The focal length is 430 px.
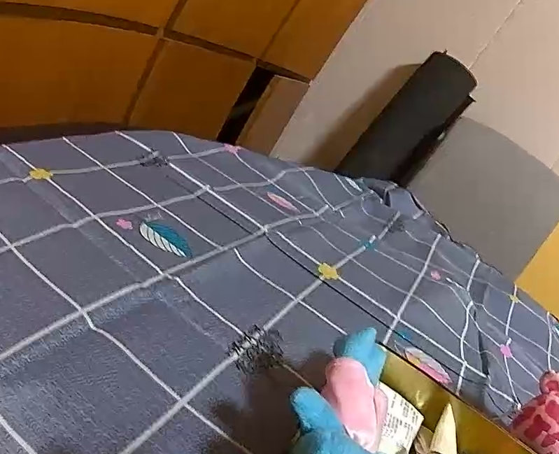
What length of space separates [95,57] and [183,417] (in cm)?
64.8

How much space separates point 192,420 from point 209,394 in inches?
1.14

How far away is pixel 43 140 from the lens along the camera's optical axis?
1.720ft

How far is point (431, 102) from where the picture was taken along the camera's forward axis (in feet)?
3.800

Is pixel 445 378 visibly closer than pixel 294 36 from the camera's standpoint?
Yes

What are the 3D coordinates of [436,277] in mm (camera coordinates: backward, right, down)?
(-698, 266, 80)

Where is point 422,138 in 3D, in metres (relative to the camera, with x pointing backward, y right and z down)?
(-1.167, 0.389, -0.268)

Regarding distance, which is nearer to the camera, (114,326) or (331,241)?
(114,326)

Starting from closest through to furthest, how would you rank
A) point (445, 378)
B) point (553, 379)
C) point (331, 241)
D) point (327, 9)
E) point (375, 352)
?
point (375, 352), point (553, 379), point (445, 378), point (331, 241), point (327, 9)

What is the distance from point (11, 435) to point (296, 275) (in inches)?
14.25

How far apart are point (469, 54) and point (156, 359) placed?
1324mm

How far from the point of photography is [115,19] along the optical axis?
0.647 meters

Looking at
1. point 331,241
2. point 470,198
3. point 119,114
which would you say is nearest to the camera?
point 331,241

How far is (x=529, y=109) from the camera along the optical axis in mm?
1160

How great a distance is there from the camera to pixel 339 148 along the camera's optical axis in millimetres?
1448

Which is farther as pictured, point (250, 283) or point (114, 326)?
point (250, 283)

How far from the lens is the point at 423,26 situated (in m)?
1.264

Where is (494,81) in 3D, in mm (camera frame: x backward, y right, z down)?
(-1198, 639, -503)

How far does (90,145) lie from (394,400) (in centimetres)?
51.7

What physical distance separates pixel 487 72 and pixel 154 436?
1362 millimetres

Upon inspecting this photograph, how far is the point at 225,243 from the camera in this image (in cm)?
49.1

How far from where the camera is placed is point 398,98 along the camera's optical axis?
121.8 centimetres

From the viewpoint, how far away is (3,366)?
22.3 cm
